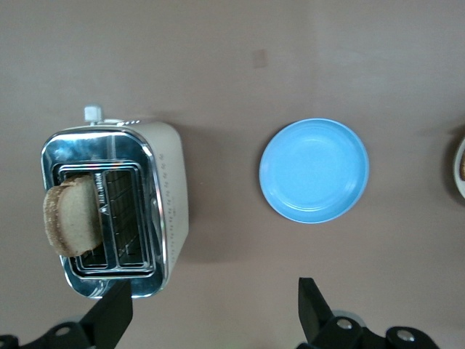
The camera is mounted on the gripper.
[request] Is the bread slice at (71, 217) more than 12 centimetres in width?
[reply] no
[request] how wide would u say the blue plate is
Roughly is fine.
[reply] 20 centimetres
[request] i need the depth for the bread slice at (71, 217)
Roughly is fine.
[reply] 35 centimetres
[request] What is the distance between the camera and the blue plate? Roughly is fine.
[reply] 53 centimetres
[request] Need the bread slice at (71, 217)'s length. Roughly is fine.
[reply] 10 centimetres
